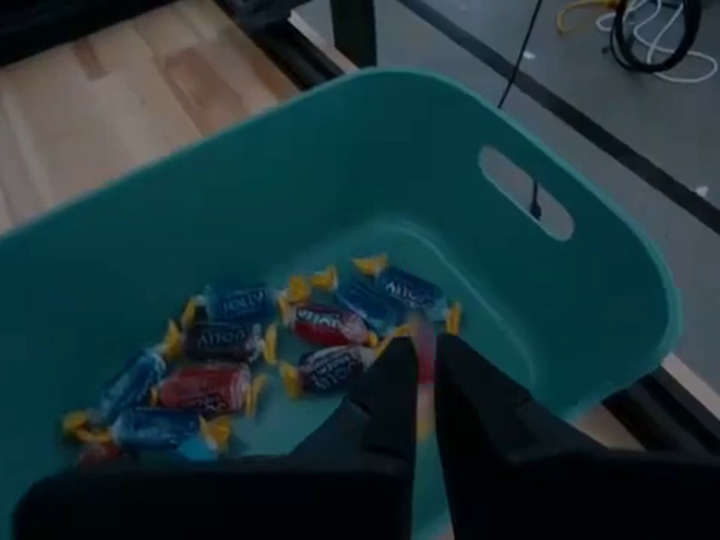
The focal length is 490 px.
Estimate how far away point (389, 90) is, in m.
0.196
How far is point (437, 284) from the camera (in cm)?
22.2
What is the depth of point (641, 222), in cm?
125.1
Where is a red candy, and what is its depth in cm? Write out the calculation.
Position in the image: (329, 327)
Endpoints: (287, 325), (365, 325)
Apparent size = 365 - 287 = 78 px
True size ≈ 3.3 cm
Distance from the camera = focal length × true size / apparent size = 490 × 3.3 / 78 = 20.7 cm
